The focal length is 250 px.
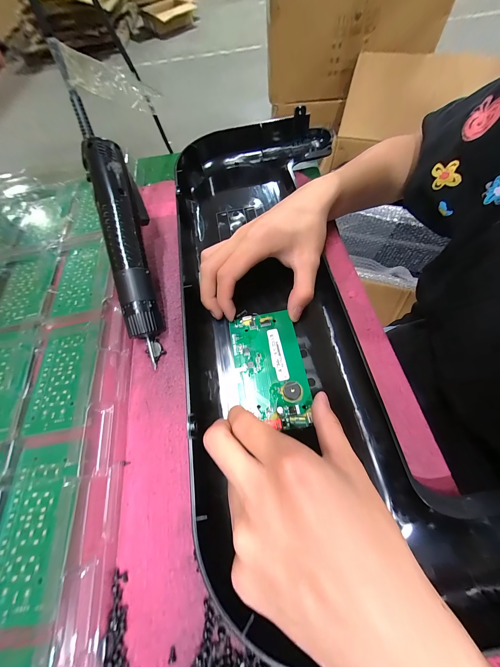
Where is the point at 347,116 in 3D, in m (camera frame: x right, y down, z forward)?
(0.306, -0.681, 0.787)

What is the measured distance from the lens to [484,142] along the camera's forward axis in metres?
0.231

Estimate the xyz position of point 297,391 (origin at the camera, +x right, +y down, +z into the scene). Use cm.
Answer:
(3.8, 4.7, 20.3)

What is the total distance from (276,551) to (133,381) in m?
0.180

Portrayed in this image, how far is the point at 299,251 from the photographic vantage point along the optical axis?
0.225 m

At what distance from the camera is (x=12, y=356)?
0.246m

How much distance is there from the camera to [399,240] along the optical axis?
773 millimetres

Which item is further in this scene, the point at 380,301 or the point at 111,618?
the point at 380,301

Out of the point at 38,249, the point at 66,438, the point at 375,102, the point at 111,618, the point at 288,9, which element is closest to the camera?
the point at 111,618

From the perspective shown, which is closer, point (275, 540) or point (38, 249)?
point (275, 540)

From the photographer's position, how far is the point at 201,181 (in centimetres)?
34.9

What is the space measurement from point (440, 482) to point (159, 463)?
212mm

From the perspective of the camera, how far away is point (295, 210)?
23.0cm

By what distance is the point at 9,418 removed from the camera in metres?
0.221

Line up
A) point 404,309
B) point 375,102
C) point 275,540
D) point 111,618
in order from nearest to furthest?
point 275,540, point 111,618, point 404,309, point 375,102

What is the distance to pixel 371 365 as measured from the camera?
0.728 ft

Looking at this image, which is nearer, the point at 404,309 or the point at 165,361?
the point at 165,361

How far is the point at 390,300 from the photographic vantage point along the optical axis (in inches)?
22.79

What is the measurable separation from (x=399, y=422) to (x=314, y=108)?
108.8 centimetres

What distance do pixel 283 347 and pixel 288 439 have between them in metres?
0.099

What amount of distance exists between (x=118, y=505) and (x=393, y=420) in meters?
0.225

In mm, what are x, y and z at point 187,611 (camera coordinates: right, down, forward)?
(-41, 181, 163)

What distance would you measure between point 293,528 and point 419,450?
0.132 m
